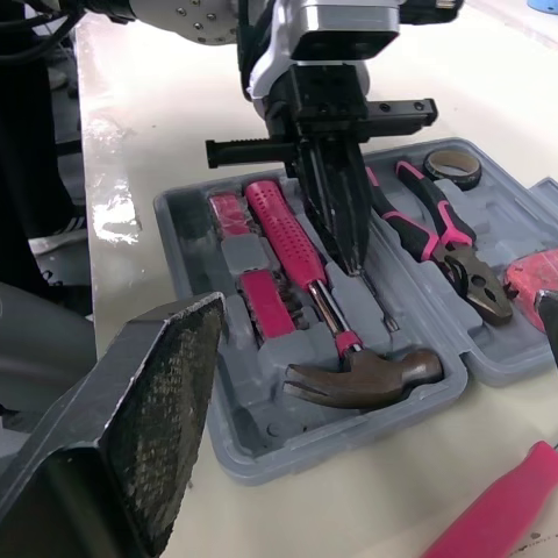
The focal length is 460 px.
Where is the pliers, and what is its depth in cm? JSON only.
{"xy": [470, 276], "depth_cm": 25.7}
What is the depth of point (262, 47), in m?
0.22
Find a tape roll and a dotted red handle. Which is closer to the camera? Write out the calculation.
Tape roll: pixel (457, 165), depth ≈ 33.7 cm
Dotted red handle: pixel (294, 249), depth ≈ 26.4 cm
Compare the depths: 26.4 < 33.7
Closer: dotted red handle
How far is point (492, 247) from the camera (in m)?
0.29
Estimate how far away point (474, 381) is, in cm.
23.0
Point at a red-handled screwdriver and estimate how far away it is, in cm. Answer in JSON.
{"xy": [501, 516], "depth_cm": 17.8}
